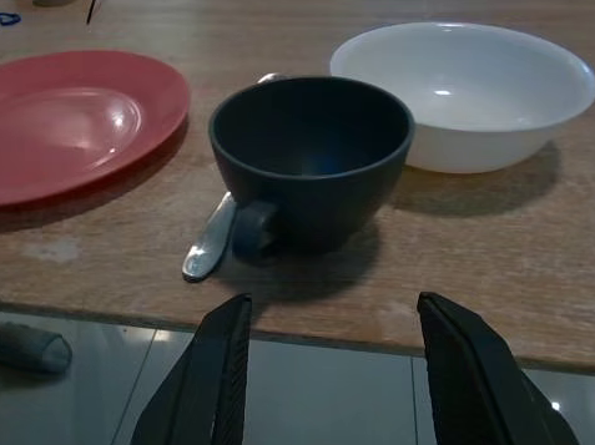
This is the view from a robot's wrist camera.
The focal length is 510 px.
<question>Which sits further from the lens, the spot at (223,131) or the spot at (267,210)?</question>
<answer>spot at (223,131)</answer>
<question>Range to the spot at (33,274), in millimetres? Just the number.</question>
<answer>264</answer>
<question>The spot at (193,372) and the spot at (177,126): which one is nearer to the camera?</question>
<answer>spot at (193,372)</answer>
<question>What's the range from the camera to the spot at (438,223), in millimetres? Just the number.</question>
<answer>290</answer>
